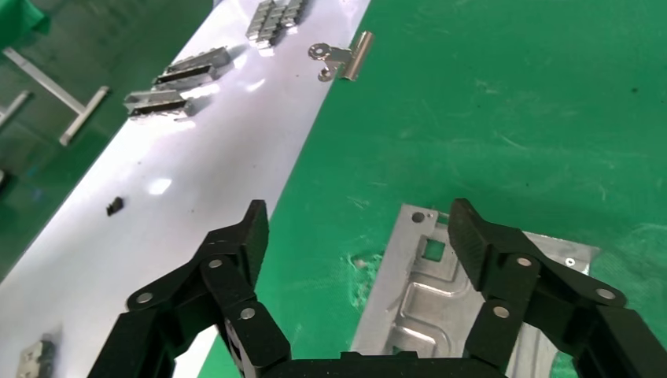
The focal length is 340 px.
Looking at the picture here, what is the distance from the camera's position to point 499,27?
1.101 feet

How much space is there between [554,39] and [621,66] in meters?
0.060

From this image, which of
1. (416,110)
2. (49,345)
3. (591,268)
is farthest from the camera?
(49,345)

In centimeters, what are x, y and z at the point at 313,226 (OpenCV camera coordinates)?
(-1.7, 2.6, 27.3)

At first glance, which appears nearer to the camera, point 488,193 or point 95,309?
point 488,193

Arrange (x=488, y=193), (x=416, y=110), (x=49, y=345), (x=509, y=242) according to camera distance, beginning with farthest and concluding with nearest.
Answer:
(x=49, y=345) → (x=416, y=110) → (x=488, y=193) → (x=509, y=242)

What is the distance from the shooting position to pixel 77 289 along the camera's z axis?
460 mm

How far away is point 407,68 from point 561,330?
0.290 m

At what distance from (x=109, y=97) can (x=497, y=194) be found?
2.830 m

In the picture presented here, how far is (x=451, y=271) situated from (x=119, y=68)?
307.2 centimetres

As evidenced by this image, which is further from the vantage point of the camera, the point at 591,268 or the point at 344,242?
the point at 344,242

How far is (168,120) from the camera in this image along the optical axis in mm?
613

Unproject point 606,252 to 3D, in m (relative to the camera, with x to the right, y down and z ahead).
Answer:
(0.166, 0.036, 0.207)

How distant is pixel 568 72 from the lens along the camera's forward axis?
28.6 cm

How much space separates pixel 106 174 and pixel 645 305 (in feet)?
2.261

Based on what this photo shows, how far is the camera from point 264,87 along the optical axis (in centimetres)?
58.4

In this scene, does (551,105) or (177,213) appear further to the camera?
(177,213)

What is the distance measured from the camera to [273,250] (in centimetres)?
27.1

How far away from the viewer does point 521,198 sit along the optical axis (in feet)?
0.785

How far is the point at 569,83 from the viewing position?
280mm

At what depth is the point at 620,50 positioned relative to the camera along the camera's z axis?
28.3cm

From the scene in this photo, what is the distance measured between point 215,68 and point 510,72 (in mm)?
538

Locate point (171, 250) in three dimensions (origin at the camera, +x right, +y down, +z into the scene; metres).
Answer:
(-0.214, 0.076, 0.447)
